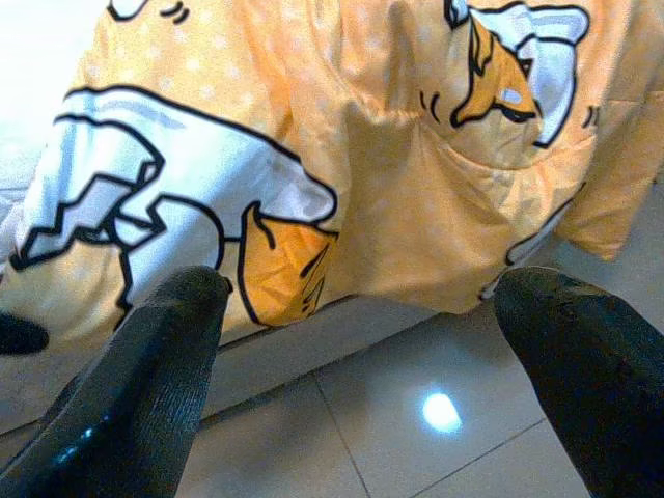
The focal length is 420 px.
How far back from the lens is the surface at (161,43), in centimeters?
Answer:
About 32.2 cm.
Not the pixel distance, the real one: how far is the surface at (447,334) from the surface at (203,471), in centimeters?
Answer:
About 50.4 cm.
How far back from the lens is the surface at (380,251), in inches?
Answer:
About 17.2 in.
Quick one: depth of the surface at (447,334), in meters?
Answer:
About 0.839 m.
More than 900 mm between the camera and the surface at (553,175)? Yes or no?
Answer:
No.
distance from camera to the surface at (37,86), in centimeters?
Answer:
About 29.2 cm.
